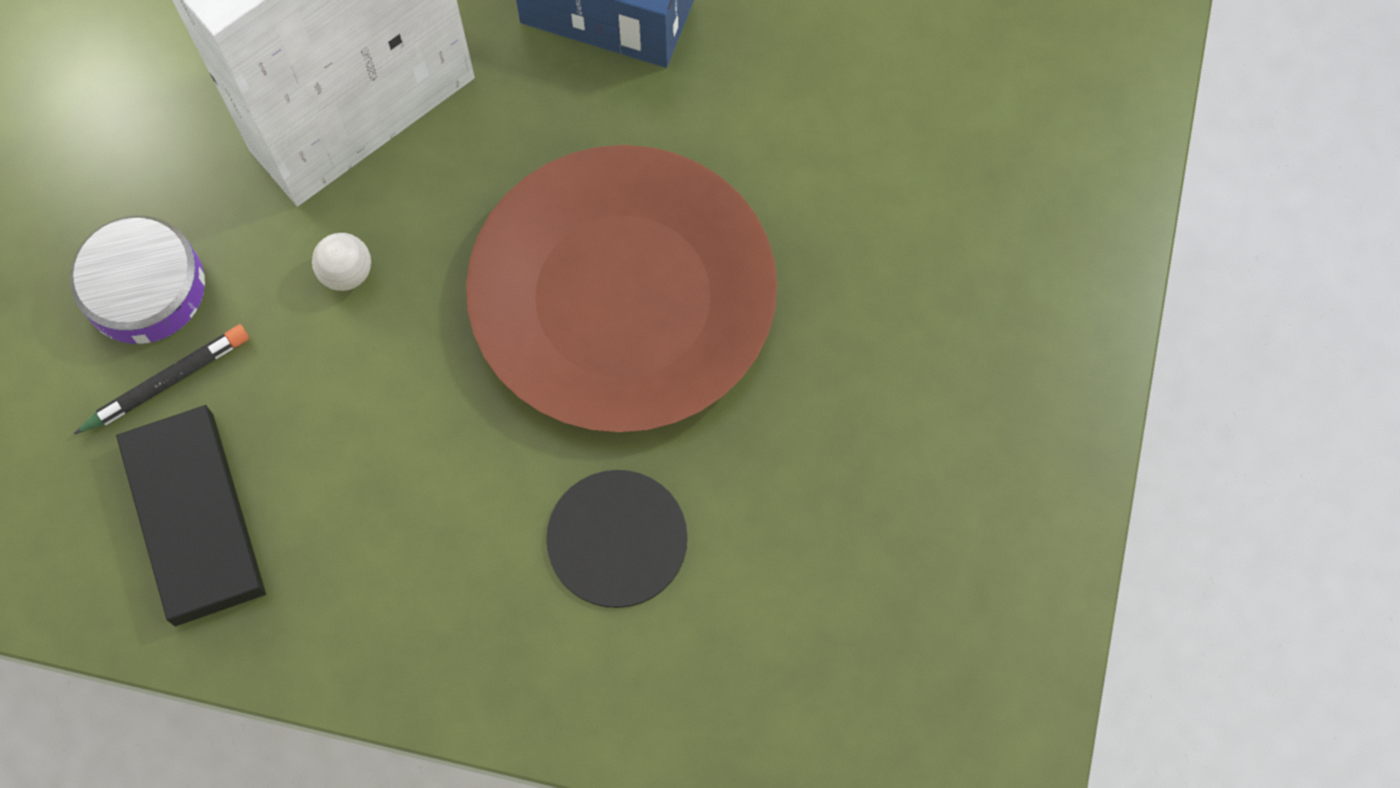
Given 0.7 metres, is the box near 190,516 nearer the camera than that? True or false? False.
How far is the spot at 714,187 from me, looking through this camera? Tell me briefly. It's roughly 1.25 metres from the lens.
Quick one: depth of the coaster near 616,538? Tell me briefly. It's roughly 1.19 metres from the lens.
What's the distance from my viewpoint to the ball near 341,261? Tell me briefly. About 1.21 metres.
What's the 3D distance the ball near 341,261 to the can near 137,279? Tell me briefly. 0.14 metres
Pick the nearer of the spot at 159,447 and the spot at 1217,446. Tell me briefly. Going with the spot at 159,447.
What depth would a depth sensor at the camera report for the can near 137,279? Tell me briefly. Estimated at 1.21 metres.
